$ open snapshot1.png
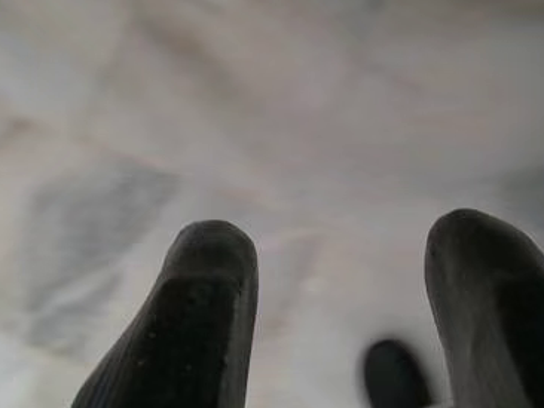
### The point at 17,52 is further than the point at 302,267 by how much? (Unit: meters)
about 0.132 m

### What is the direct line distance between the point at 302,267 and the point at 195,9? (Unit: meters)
about 0.343 m

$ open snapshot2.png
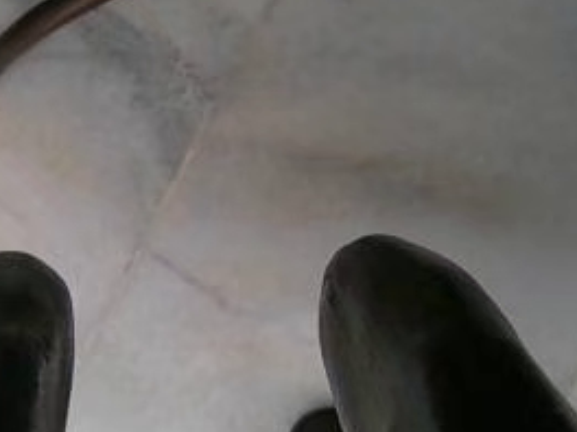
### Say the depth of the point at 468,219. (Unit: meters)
about 0.691 m

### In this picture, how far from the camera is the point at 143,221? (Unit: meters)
about 0.682 m

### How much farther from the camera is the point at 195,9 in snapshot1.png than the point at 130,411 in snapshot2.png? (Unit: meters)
0.101 m

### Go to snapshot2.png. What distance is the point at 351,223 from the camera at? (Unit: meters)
about 0.687 m

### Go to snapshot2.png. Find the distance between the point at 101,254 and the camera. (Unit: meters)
about 0.678 m

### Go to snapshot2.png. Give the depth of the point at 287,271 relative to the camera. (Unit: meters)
about 0.681 m

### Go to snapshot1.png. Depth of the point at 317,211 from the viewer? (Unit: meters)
about 0.682 m

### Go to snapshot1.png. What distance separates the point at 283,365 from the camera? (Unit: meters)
about 0.662 m

